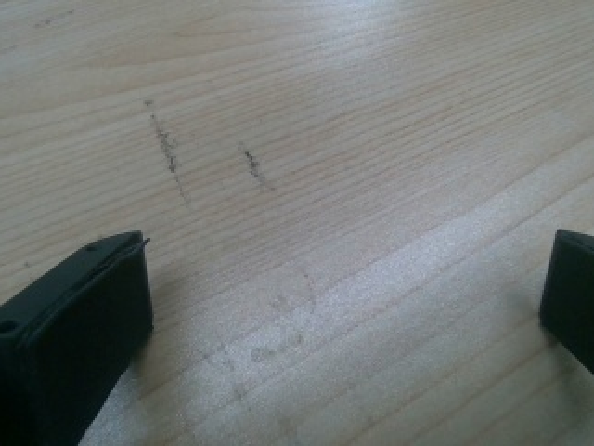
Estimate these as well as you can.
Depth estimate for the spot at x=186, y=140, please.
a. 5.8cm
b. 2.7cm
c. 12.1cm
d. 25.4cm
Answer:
c
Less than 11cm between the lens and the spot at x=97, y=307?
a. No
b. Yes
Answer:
b
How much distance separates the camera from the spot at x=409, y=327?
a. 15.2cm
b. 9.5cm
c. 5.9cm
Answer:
b
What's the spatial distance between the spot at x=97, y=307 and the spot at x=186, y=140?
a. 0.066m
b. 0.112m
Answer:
a
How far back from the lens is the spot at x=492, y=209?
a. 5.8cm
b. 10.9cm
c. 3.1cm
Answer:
b
